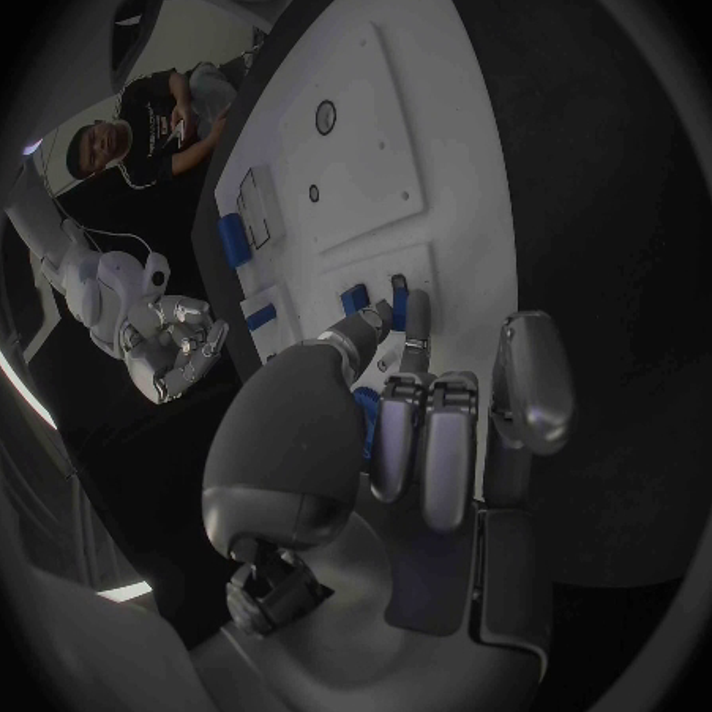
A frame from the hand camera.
Please report the distance between the lens and the small blue peg at 398,294. (Unit: inches) Answer in JSON.
=> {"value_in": 5.6}
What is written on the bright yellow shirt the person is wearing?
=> The shirt isn't yellow; it's dark.
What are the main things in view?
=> Robot hands, a person, a table, pale boards and blue pieces.
Work out how much farther the spot at 196,430 lies from the camera than the spot at 313,123 does. (Unit: inches) Answer in JSON.
=> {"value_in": 37.6}
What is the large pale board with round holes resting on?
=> The white table.
Can you tell me whether the spot at 294,199 or the spot at 226,314 is closer to the camera? Answer in JSON.
=> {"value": "spot at 294,199"}
Kindly provide the distance between the small blue peg at 398,294 and the spot at 264,161. (Unit: inches) Answer in JSON.
=> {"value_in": 7.8}
